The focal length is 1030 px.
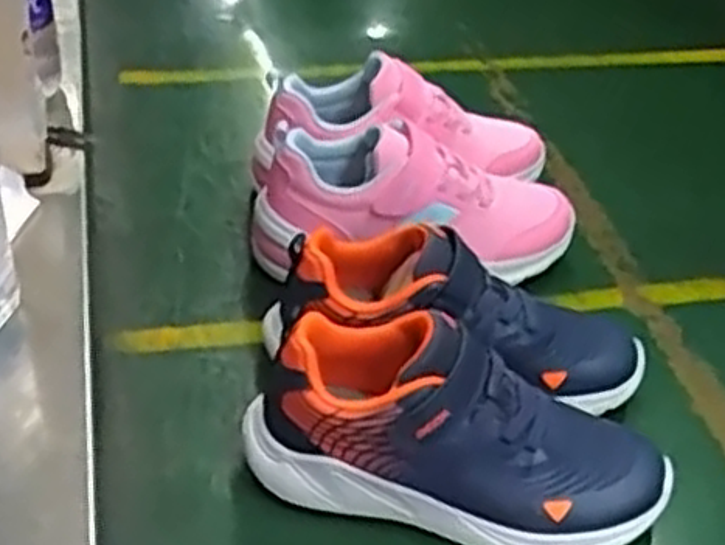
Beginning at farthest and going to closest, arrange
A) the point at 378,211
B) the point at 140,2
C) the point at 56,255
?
the point at 140,2
the point at 56,255
the point at 378,211

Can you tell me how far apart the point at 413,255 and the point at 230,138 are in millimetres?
265

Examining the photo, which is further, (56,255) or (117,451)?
(56,255)

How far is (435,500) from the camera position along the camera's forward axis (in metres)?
0.54

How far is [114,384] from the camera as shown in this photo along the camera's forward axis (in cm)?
62.0

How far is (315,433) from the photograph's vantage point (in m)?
0.54

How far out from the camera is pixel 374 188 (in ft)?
2.24

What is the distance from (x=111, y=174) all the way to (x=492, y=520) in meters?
0.43

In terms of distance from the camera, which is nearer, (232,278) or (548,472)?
(548,472)

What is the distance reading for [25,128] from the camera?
0.71 metres

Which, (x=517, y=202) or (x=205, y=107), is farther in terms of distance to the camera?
(x=205, y=107)

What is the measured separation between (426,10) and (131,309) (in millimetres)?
742

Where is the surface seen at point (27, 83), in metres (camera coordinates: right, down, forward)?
(-0.226, -0.128, 0.689)

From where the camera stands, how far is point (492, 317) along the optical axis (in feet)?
1.97

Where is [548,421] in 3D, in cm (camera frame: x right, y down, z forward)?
(10.1, 8.1, 55.9)

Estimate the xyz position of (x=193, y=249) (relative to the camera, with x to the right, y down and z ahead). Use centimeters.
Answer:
(-12.4, -1.7, 75.0)

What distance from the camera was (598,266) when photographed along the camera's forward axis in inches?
29.98

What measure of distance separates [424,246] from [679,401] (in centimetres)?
18.8

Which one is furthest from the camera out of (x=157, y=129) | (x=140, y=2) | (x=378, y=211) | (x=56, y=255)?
(x=140, y=2)

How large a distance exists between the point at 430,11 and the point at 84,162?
62.9 cm

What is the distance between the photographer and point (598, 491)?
538mm

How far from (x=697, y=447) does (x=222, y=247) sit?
35.0cm

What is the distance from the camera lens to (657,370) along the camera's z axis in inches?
25.90
